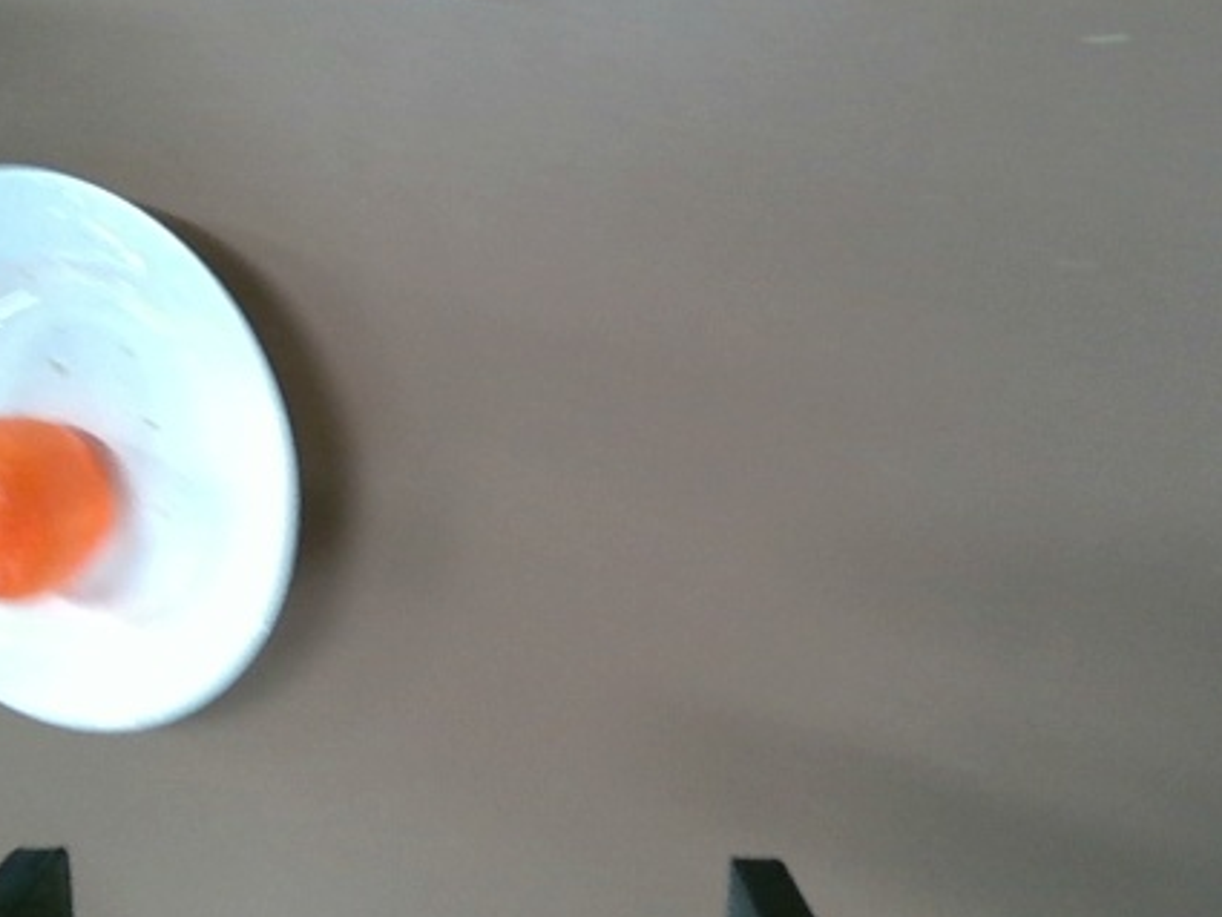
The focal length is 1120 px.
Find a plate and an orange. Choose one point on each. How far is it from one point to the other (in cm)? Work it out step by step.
Plate: pixel (10, 291), depth ≈ 45.3 cm
Orange: pixel (18, 492), depth ≈ 42.2 cm
Offset in the image plane ≈ 8.3 cm
Depth offset = 45.3 − 42.2 = 3.1 cm
Straight-line distance = √(offset in the image plane² + depth offset²) = √(8.3² + 3.1²) = 8.9 cm
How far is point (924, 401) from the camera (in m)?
0.355
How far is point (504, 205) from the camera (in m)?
0.387
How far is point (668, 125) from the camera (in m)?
0.362
